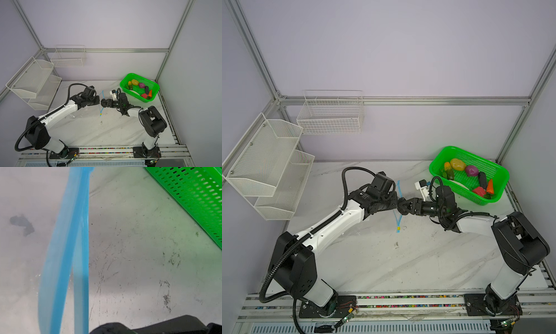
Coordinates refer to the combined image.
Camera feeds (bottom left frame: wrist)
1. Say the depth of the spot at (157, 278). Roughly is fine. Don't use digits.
Thirty-seven centimetres
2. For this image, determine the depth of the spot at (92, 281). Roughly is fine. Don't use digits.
Thirty centimetres
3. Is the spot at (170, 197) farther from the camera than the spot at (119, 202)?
Yes
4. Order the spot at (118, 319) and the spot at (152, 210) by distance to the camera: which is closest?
The spot at (118, 319)
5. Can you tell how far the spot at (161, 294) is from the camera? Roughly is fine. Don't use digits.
Thirty-seven centimetres
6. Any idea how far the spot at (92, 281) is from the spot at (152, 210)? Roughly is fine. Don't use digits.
Sixteen centimetres
